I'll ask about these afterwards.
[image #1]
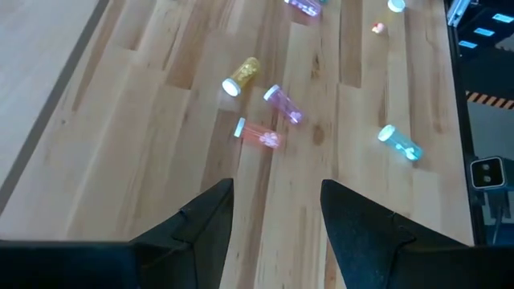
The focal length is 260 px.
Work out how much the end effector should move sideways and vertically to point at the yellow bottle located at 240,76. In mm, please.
left by 38 mm, up by 21 mm

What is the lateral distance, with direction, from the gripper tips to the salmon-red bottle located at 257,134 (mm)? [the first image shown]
left by 13 mm

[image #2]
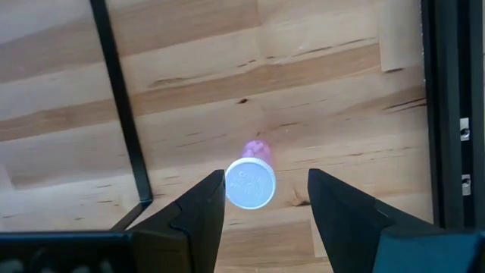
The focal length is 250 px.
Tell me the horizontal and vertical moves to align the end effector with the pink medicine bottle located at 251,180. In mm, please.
left by 9 mm, down by 8 mm

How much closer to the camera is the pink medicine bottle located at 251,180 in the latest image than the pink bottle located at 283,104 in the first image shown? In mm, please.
266 mm

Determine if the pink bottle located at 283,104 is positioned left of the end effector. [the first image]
nope

